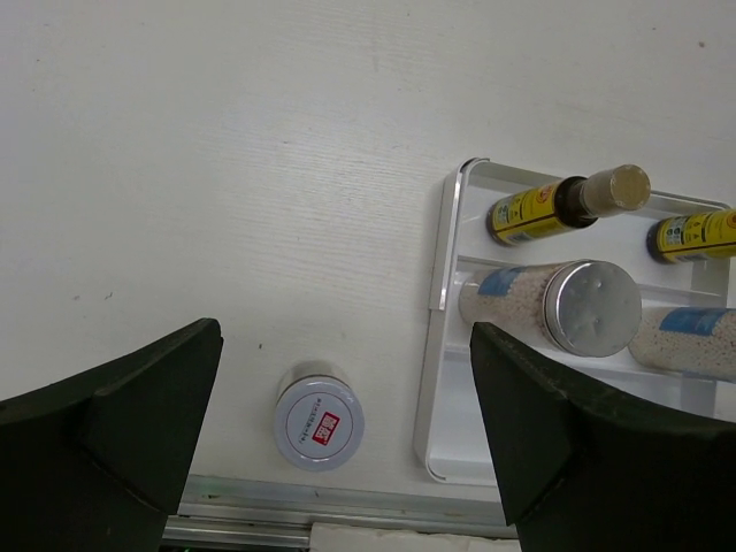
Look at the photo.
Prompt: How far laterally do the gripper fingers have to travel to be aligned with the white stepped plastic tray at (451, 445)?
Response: 8.7 cm right.

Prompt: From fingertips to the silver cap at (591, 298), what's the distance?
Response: Approximately 18.0 cm.

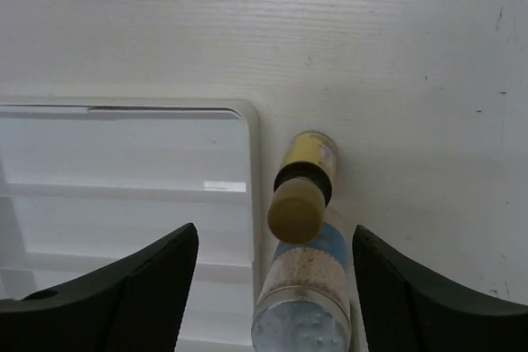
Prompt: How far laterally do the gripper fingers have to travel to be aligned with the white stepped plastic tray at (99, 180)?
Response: 18.0 cm left.

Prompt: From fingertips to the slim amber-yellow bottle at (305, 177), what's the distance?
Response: Approximately 5.2 cm.

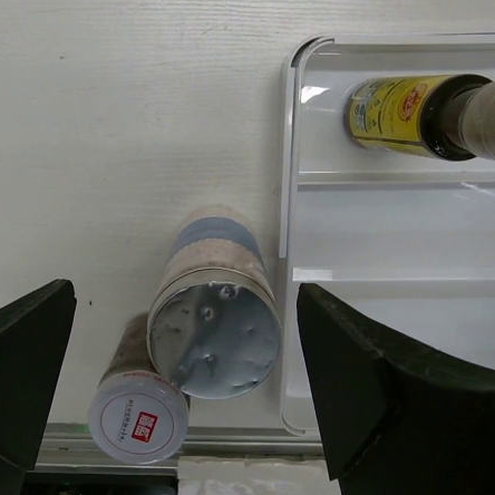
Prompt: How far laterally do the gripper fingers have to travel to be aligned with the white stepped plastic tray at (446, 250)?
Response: 18.4 cm right.

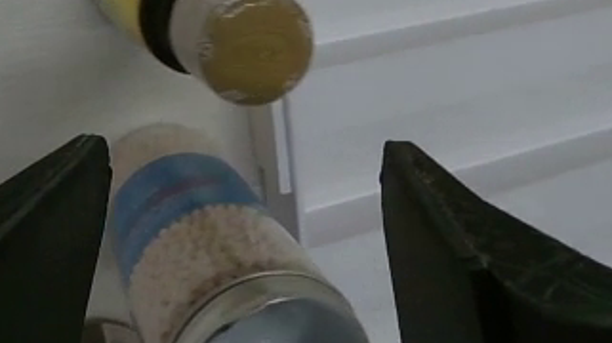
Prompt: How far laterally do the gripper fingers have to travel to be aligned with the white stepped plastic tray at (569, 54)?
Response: 16.0 cm right.

